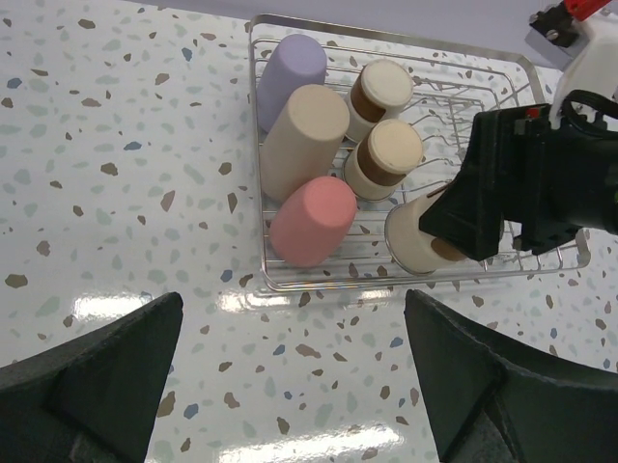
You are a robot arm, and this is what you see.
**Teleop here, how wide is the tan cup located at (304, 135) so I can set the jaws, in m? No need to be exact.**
I'd put it at 0.07m.

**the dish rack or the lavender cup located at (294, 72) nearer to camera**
The lavender cup, it seems.

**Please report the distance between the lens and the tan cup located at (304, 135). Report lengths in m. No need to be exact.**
I'd estimate 0.34m.

